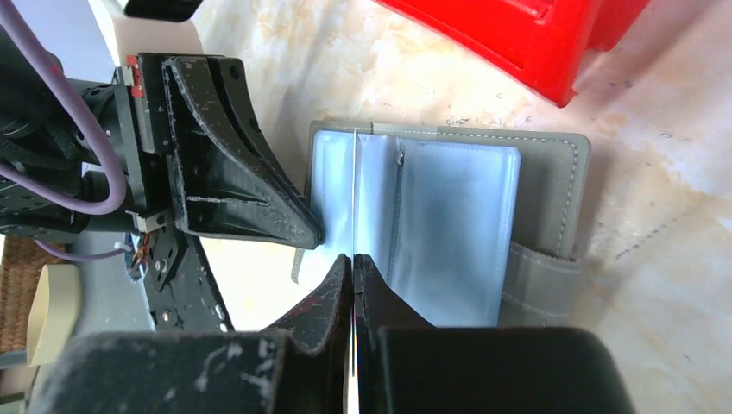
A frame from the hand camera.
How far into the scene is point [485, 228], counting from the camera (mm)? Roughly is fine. 144 mm
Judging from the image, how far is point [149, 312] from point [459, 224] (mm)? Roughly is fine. 375 mm
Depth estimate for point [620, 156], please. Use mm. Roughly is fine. 129 mm
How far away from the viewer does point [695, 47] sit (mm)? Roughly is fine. 118 mm
